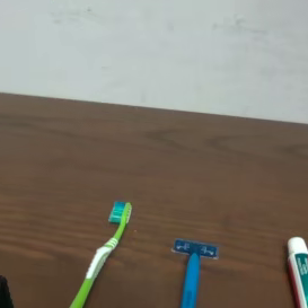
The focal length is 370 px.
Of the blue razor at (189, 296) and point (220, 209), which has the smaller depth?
blue razor at (189, 296)
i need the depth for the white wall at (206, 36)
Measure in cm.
55.8
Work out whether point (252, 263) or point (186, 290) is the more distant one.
point (252, 263)
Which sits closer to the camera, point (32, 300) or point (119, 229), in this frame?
point (32, 300)
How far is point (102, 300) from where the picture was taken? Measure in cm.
28.6
